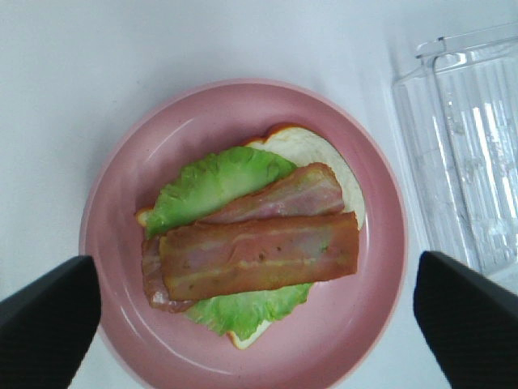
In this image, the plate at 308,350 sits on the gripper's right.
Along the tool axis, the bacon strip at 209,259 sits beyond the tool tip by 10.2 centimeters.
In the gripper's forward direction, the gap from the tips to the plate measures 11.5 centimeters.
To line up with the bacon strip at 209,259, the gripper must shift left.
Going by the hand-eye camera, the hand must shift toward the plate down.
